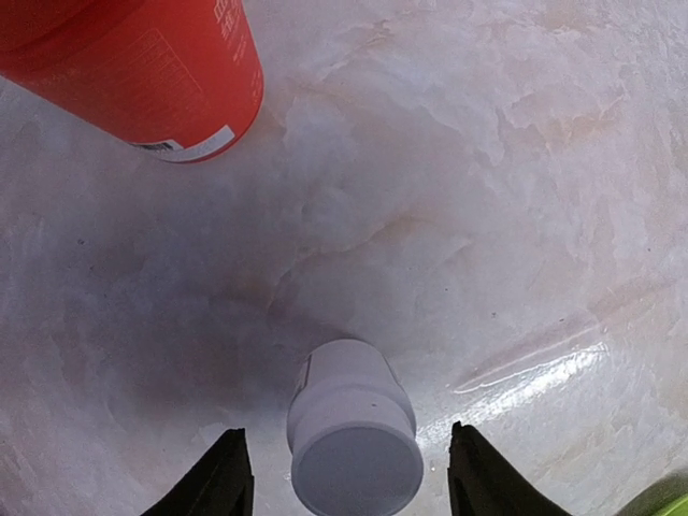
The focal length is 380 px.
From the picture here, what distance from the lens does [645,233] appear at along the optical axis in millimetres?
138

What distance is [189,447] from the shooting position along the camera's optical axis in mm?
127

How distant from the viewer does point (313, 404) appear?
3.30 inches

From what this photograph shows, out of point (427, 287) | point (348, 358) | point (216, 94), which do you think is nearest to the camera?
point (216, 94)

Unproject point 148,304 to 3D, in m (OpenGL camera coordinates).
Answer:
(-0.071, -0.017, -0.125)

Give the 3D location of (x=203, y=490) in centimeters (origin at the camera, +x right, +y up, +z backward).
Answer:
(-2.8, -4.6, -6.3)

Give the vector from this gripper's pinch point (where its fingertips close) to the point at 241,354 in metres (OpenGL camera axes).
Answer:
(-0.038, 0.017, -0.033)

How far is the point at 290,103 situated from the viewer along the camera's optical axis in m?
0.13

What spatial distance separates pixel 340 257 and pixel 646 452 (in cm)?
19.9

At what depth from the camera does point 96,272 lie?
0.403ft

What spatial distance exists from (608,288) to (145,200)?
0.622 feet

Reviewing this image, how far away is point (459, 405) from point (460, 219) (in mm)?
70

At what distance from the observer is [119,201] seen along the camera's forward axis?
123 millimetres

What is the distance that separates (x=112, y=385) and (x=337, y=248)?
103mm

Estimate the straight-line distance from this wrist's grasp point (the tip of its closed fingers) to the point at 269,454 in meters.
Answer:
0.05

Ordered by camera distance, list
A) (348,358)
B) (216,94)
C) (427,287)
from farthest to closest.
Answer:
(427,287) → (348,358) → (216,94)

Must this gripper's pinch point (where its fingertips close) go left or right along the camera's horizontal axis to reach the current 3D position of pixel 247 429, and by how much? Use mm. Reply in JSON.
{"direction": "left", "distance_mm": 37}

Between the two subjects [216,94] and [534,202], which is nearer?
[216,94]

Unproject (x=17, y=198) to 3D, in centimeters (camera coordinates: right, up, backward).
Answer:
(-14.0, 2.6, -11.9)

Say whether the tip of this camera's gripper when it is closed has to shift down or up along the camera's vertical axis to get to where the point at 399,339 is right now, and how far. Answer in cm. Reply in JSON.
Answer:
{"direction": "up", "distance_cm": 2.3}

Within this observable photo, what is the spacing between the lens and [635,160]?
13.7 centimetres

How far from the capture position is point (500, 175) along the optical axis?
13.2 cm

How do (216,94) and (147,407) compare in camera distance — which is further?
(147,407)

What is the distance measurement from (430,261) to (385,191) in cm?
2.9

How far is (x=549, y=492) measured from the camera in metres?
0.14

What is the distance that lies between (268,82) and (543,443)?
0.605 feet
